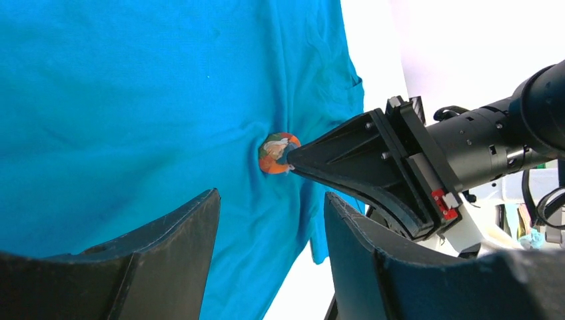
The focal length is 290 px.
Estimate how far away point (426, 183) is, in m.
0.190
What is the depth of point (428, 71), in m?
0.715
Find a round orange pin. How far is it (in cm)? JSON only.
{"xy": [275, 152], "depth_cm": 26.8}
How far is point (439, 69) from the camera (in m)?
0.697
